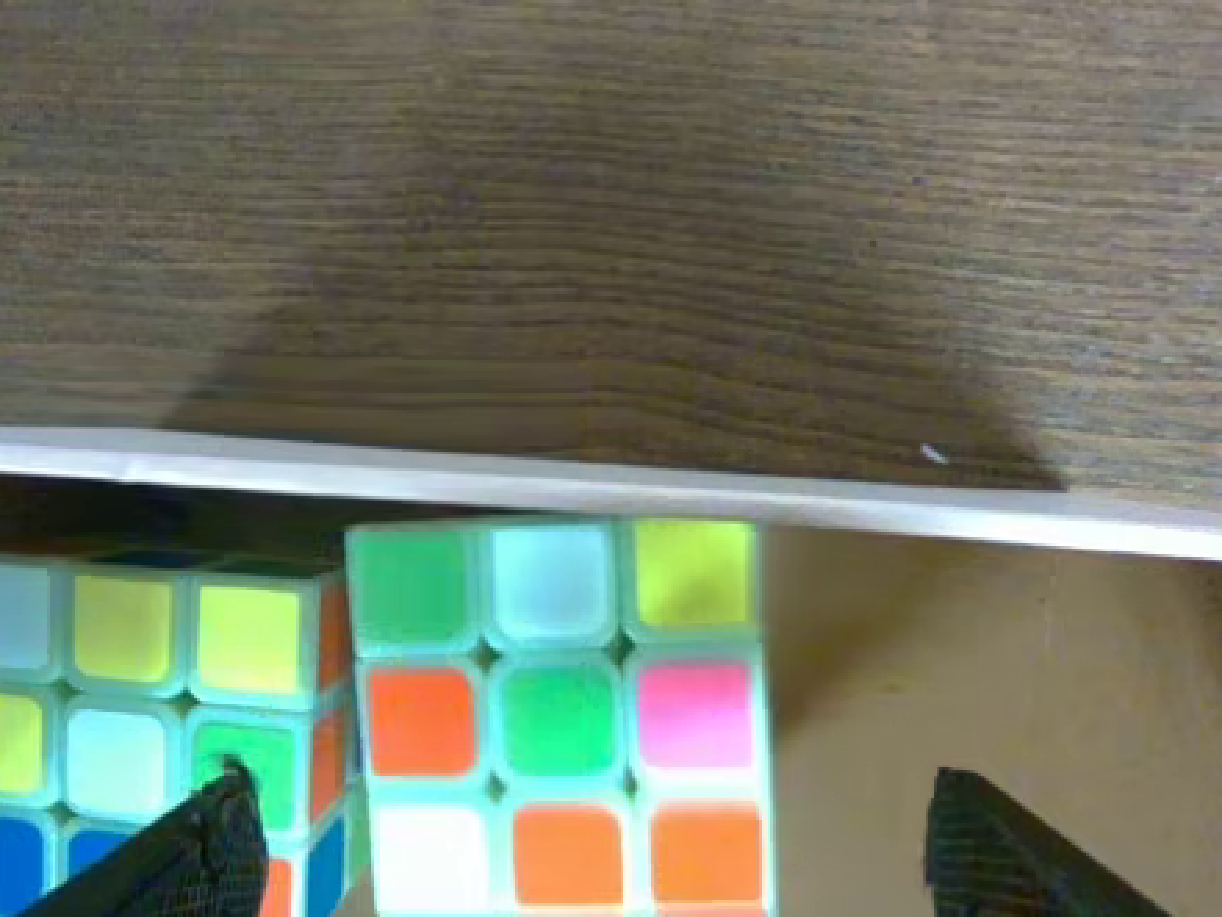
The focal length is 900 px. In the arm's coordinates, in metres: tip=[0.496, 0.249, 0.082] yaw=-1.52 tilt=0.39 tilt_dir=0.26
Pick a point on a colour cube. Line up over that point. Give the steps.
Colour cube: at (558, 635)
Where the gripper would land: (588, 742)
Error right in the picture ≈ -0.004 m
Error up in the picture ≈ 0.015 m
Picture right, in the arm's axes = (cos(yaw), sin(yaw)) = (cos(-1.52), sin(-1.52)) = (0.051, -0.999)
Picture up, in the arm's axes = (-sin(yaw), cos(yaw)) = (0.999, 0.051)
Move = error right × picture right + error up × picture up = -0.004 × (0.051, -0.999) + 0.015 × (0.999, 0.051) = (0.015, 0.005) m
Goal = tip + move = (0.496, 0.249) + (0.015, 0.005) = (0.511, 0.254) m
Length of the move = √(0.015² + 0.005²) = 0.016 m
Lined up to begin with (within 0.02 m)? 0.016 < 0.02, so yes
